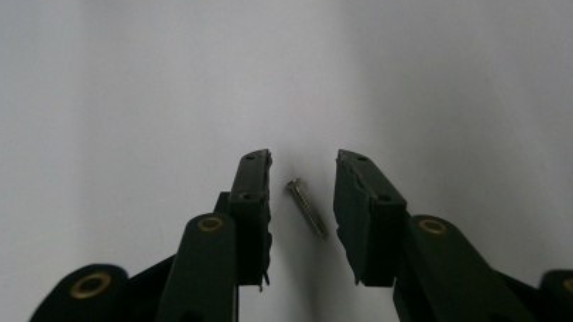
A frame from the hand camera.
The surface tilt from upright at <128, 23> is 90°.
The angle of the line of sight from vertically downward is 14°.
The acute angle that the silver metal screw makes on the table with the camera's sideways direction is 61°.
